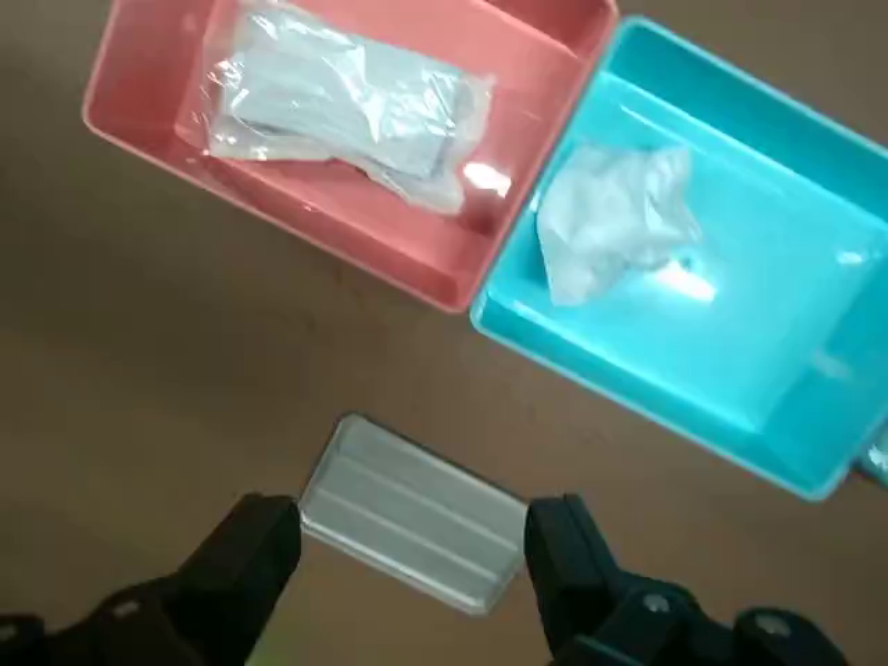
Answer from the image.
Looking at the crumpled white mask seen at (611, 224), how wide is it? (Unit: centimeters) 12.0 centimeters
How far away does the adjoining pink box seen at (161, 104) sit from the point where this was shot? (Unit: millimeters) 434 millimeters
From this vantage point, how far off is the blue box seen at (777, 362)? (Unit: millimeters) 477 millimeters
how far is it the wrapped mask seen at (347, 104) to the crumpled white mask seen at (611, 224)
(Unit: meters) 0.240 meters
